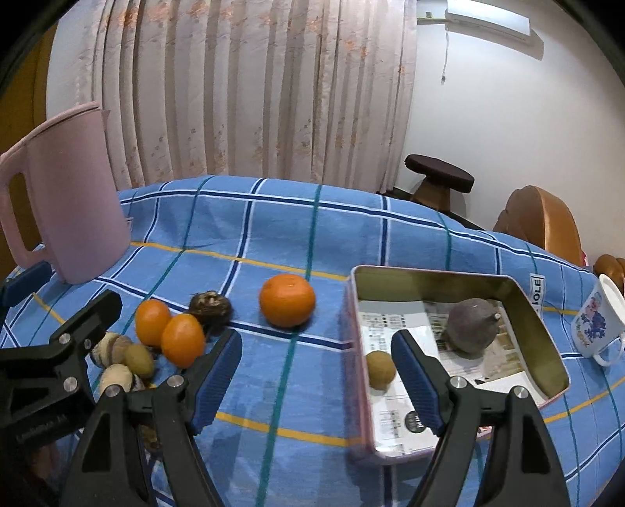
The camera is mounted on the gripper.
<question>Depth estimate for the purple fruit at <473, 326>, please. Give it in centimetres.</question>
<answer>Close to 16 centimetres.</answer>
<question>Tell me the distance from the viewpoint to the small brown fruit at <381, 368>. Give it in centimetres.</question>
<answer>It's about 15 centimetres away.</answer>
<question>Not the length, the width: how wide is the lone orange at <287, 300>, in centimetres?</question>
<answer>Maybe 5 centimetres.</answer>
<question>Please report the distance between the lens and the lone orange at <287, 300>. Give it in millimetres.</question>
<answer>Around 185 millimetres.</answer>
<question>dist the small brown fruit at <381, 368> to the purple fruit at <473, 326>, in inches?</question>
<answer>They're about 3 inches apart.</answer>
